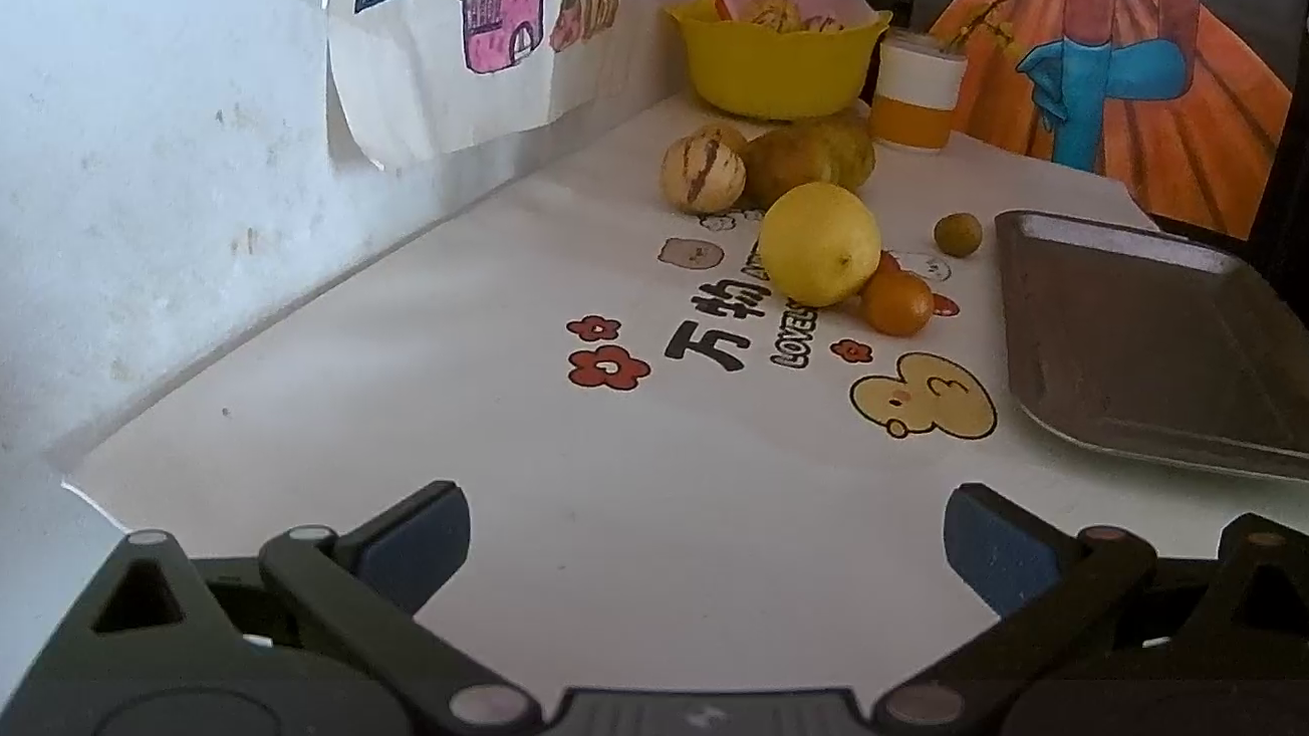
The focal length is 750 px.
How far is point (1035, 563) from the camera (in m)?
0.097
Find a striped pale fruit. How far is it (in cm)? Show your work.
Pixel: (703, 175)
Edge pixels: (661, 174), (745, 174)
Apparent span = 745 - 661 = 84 px
True span ≈ 4.8 cm
Distance = focal length * true span / apparent span = 750 * 4.8 / 84 = 42.9 cm
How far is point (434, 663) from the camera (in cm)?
6.4
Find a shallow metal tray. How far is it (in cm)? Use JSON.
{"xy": [1143, 342], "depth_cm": 35.4}
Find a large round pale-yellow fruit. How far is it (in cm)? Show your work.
Pixel: (820, 234)
Edge pixels: (775, 201), (861, 287)
Apparent span = sqrt((861 - 775)^2 + (287 - 201)^2) = 122 px
True span ≈ 5.5 cm
Distance = focal length * true span / apparent span = 750 * 5.5 / 122 = 33.8 cm
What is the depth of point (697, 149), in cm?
41.6
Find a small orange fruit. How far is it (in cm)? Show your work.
Pixel: (898, 302)
Edge pixels: (861, 303), (934, 303)
Apparent span = 934 - 861 = 73 px
True span ≈ 3.3 cm
Distance = focal length * true span / apparent span = 750 * 3.3 / 73 = 33.9 cm
